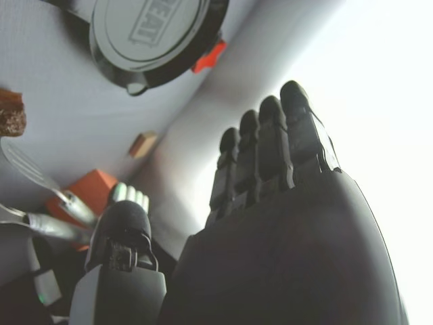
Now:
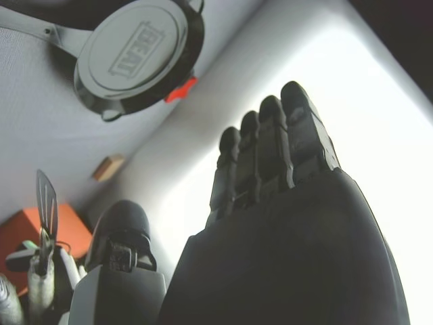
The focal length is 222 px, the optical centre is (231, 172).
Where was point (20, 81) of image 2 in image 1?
[39, 54]
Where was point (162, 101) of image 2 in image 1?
[189, 71]
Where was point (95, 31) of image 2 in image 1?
out of view
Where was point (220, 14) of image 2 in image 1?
out of view
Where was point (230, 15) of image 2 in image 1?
out of view
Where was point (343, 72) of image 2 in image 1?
[402, 21]
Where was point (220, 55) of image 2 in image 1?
[252, 14]
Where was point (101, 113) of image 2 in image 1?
[126, 86]
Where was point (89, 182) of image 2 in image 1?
[126, 159]
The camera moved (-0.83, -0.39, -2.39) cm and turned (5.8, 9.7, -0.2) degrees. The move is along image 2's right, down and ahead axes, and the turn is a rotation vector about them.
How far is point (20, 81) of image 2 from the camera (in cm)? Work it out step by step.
Match in image 1: (39, 54)
Lens distortion: too large to triangulate
Estimated depth ~ 18.3 cm
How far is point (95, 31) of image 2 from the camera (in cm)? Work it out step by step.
Match in image 1: out of view, so can't triangulate
Estimated depth ~ 17.6 cm
